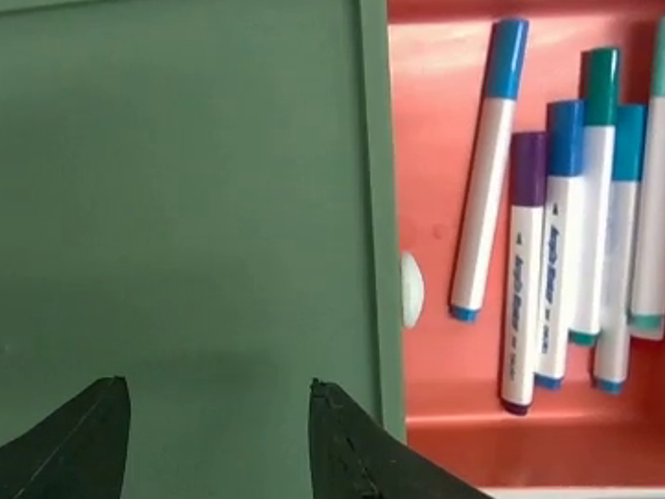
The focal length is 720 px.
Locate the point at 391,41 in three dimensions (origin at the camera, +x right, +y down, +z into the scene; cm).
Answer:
(2.3, -8.4, 30.4)

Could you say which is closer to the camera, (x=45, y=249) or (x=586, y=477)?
(x=45, y=249)

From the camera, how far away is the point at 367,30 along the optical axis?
163 millimetres

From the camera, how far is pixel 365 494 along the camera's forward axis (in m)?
0.086

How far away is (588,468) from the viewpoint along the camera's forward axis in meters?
0.293

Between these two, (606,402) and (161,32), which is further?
(606,402)

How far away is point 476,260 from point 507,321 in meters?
0.032

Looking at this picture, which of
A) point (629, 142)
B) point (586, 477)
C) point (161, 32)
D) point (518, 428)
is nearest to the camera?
point (161, 32)

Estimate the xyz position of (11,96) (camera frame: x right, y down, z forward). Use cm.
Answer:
(-7.6, -3.7, 16.7)

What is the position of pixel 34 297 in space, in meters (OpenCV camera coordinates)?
(-0.076, 0.012, 0.177)

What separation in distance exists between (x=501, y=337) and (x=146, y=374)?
0.614 feet

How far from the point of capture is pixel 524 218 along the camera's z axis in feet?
1.016

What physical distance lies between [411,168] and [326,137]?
0.476ft

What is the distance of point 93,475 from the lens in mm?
114

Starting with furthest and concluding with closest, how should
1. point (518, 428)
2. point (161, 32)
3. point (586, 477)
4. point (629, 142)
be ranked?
point (518, 428) → point (629, 142) → point (586, 477) → point (161, 32)

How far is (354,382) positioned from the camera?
18.1 cm

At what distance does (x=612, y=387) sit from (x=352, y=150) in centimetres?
20.8

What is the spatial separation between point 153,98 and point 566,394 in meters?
0.241

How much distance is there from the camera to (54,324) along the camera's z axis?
178mm

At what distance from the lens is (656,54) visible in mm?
299

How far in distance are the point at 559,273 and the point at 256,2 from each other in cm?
19.6

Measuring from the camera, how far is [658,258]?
306mm

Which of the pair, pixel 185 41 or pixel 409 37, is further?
pixel 409 37
